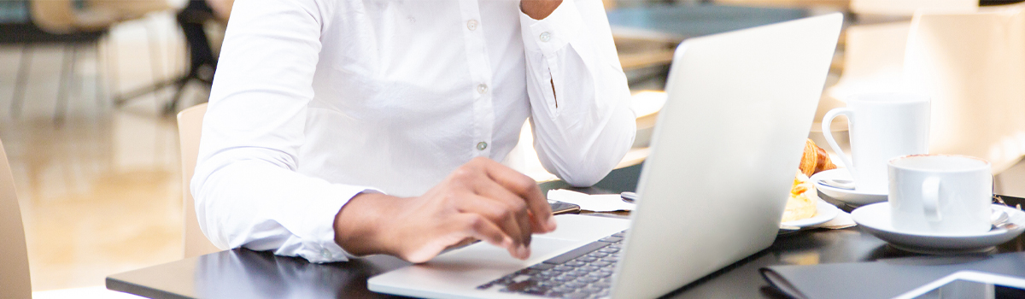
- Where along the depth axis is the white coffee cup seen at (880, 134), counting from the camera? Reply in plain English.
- The z-distance from the camera to the white coffee cup seen at (880, 134) is 4.4ft.
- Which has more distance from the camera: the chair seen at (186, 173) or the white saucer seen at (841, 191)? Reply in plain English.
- For the white saucer seen at (841, 191) versus the chair seen at (186, 173), the deeper object is the chair.
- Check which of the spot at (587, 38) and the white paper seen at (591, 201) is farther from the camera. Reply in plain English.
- Seen from the camera, of the spot at (587, 38) and the white paper seen at (591, 201) the further one is the spot at (587, 38).
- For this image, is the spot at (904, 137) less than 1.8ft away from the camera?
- No.
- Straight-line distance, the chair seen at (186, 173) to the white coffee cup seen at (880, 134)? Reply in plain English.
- The vector from the chair seen at (186, 173) to the white coffee cup seen at (880, 134) has a length of 2.9ft.
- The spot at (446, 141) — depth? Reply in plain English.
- The distance from the camera to the spot at (446, 141) comes out to 5.6ft.
